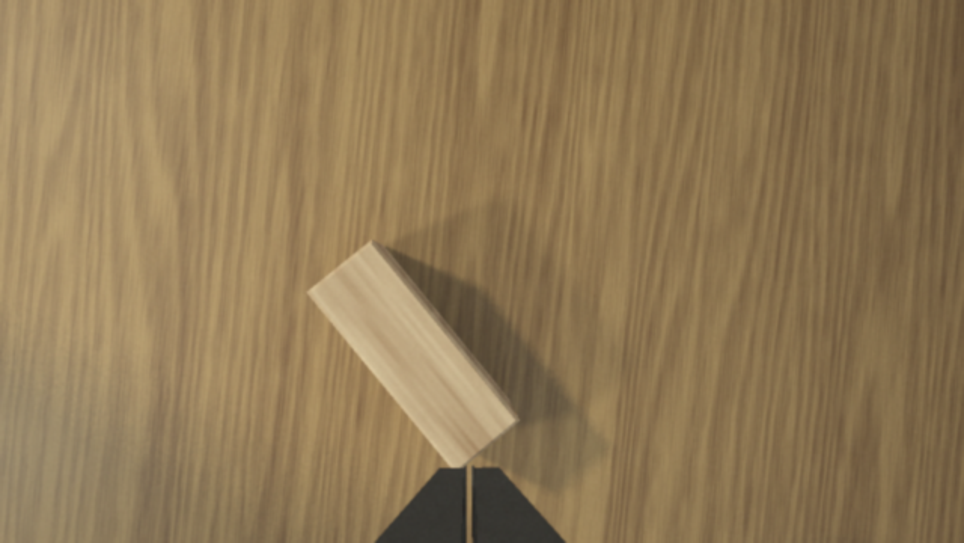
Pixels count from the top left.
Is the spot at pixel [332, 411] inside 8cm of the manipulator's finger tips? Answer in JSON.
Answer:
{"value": false}
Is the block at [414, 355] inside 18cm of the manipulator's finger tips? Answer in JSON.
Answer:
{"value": true}
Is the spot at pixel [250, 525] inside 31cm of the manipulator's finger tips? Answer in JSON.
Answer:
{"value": true}
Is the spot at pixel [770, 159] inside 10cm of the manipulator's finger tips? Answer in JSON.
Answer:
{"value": false}
